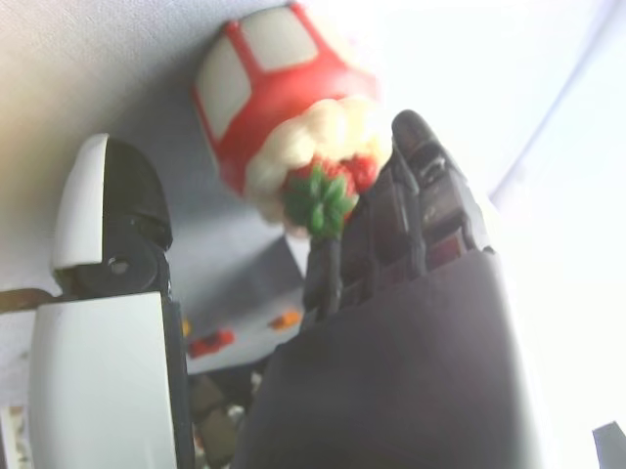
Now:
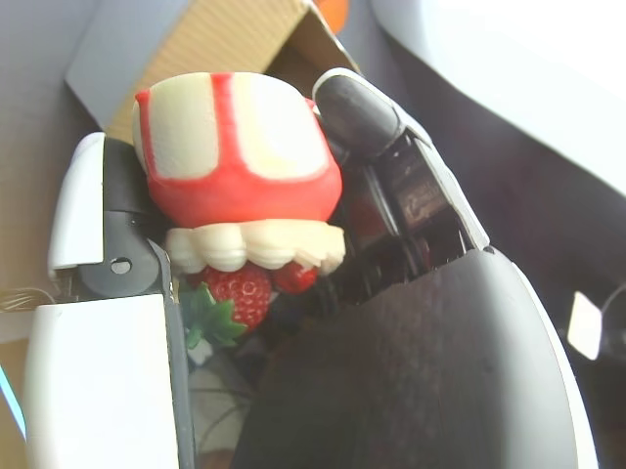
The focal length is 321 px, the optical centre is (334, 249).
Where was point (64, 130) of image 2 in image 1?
[244, 265]
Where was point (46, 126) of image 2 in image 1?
[235, 262]
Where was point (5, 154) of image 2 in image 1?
[184, 278]
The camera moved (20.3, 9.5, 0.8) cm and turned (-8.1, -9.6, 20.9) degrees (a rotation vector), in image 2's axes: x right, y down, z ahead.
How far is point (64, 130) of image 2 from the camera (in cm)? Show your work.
Match in image 1: (244, 265)
Lens distortion: small
With the camera's turn undone = (244, 265) rotated by (8.1, 9.6, -20.9) degrees = (302, 241)
Shift in x = 302 - 64 = 238 px
Pixels from centre = 302 - 334 = -32 px
Depth = (focal length * move right - pixels from centre * move ahead) / shift = (321 * 20.3 - (-32) * 0.8) / 238 = (6516.3 - (-25.6)) / 238 = 6541.9 / 238 = 27.5 cm
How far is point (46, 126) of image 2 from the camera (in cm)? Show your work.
Match in image 1: (235, 262)
Lens distortion: small
With the camera's turn undone = (235, 262) rotated by (8.1, 9.6, -20.9) degrees = (293, 242)
Shift in x = 293 - 46 = 247 px
Pixels from centre = 293 - 334 = -41 px
Depth = (focal length * move right - pixels from centre * move ahead) / shift = (321 * 20.3 - (-41) * 0.8) / 247 = (6516.3 - (-32.8)) / 247 = 6549.1 / 247 = 26.5 cm
